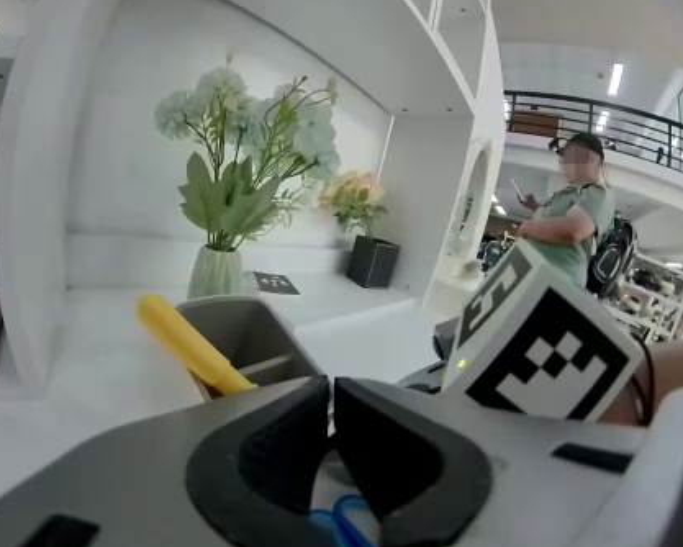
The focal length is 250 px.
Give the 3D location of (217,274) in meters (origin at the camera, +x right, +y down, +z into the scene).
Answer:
(-0.112, 0.002, 0.209)

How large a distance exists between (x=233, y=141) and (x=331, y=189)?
14.46 inches

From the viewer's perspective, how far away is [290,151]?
18.3 cm

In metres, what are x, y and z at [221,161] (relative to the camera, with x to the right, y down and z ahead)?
(-0.103, -0.097, 0.188)

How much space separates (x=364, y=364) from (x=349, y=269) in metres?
0.35

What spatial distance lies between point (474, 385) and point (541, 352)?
28mm

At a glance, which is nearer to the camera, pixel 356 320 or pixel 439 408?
pixel 439 408

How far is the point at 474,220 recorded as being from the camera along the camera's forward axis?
5.387ft

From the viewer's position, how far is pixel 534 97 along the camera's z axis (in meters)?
3.18

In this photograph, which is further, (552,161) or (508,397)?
(552,161)

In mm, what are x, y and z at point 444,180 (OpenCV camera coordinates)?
(265, -233, 580)

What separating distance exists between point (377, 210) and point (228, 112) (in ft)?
1.33

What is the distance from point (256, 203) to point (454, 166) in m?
0.55

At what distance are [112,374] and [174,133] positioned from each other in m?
0.23

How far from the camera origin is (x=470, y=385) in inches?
3.41

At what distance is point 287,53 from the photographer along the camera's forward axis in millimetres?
373

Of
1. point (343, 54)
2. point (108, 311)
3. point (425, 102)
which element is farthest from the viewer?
point (425, 102)

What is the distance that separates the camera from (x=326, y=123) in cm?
18.2

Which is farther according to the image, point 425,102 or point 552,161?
point 552,161

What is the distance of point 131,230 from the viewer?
310 millimetres

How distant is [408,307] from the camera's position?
2.033 ft

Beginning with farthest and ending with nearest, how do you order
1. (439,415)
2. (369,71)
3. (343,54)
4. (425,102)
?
1. (425,102)
2. (369,71)
3. (343,54)
4. (439,415)

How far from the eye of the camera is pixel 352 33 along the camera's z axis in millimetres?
324
